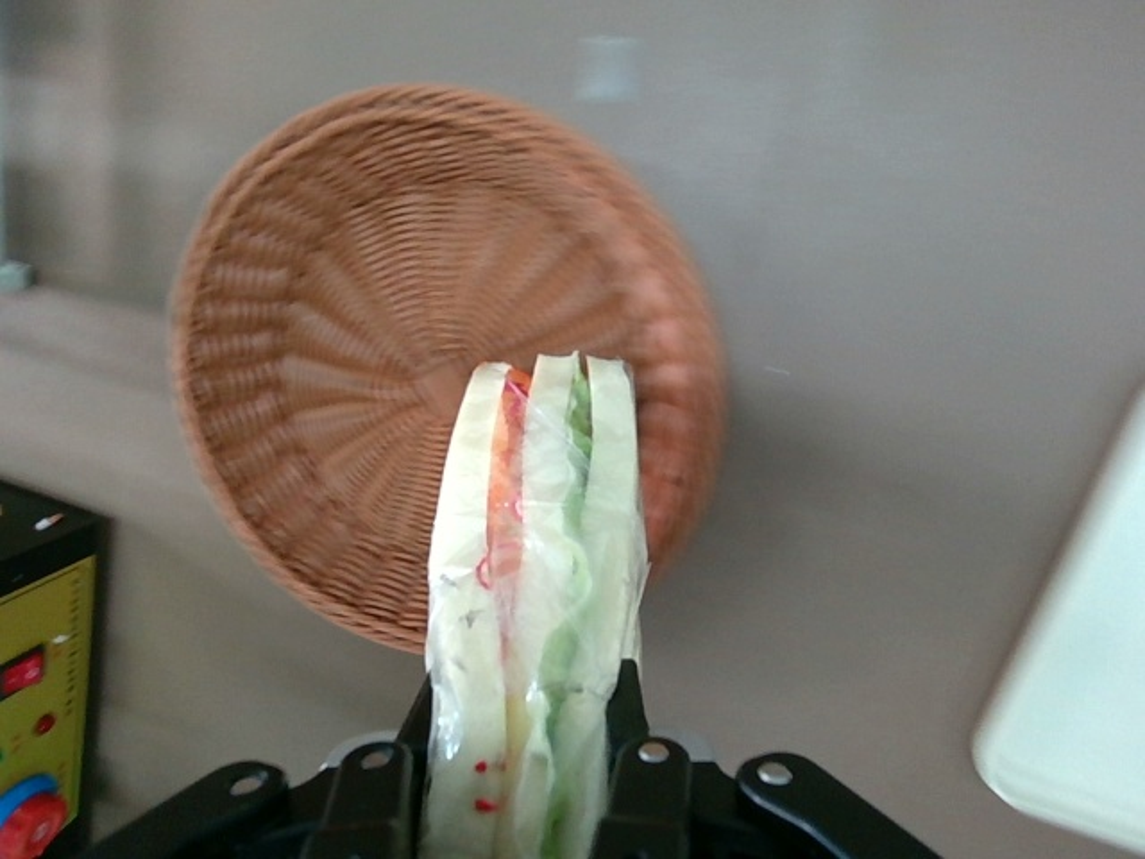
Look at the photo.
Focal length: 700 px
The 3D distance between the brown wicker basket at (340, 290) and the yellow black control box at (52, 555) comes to 0.258 meters.
